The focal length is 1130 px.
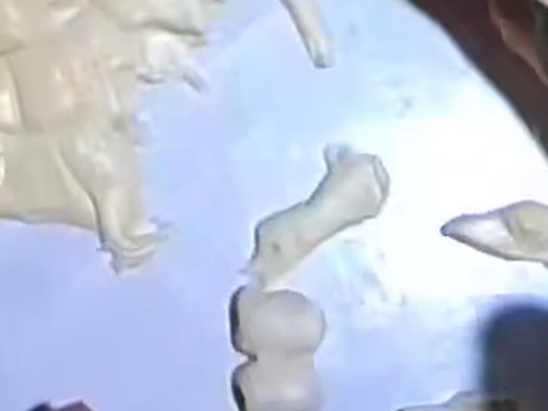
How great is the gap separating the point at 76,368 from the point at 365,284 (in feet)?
0.521

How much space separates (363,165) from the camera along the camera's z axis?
23.53 inches

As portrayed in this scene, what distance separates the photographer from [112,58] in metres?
0.588

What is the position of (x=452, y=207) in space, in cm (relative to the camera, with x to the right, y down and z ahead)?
(9.6, 0.1, 60.8)

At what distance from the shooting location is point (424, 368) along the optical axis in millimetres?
591

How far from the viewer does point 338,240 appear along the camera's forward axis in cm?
59.6

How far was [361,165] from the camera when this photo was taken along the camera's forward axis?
0.597 meters

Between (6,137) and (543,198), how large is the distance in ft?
0.938

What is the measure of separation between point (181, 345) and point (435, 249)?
0.471 feet

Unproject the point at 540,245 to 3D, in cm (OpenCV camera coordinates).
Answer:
(13.9, 2.1, 59.3)

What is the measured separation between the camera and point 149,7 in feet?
1.943

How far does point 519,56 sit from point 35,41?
0.254 m

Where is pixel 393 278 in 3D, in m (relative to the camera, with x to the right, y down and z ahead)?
(0.063, 0.039, 0.596)

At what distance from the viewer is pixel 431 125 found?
2.002 ft

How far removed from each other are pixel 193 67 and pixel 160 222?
8.4 cm

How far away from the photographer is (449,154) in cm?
61.0

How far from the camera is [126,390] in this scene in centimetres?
59.2

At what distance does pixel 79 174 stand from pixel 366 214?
152 millimetres
